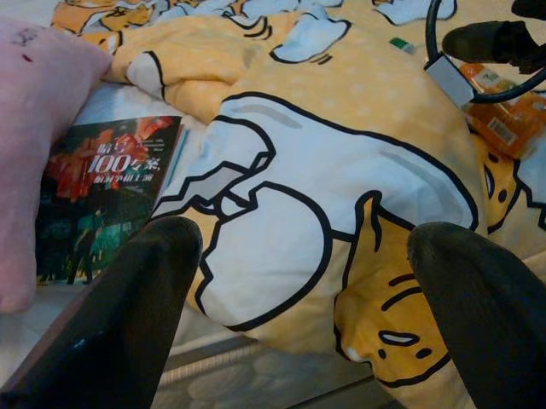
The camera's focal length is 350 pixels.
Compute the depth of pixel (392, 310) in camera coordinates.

about 29.2 cm

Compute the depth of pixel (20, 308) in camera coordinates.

about 23.7 cm

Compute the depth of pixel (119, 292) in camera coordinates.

about 6.2 cm

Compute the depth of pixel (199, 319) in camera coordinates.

about 30.5 cm

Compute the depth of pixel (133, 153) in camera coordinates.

about 37.4 cm

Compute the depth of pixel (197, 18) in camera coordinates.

about 51.6 cm

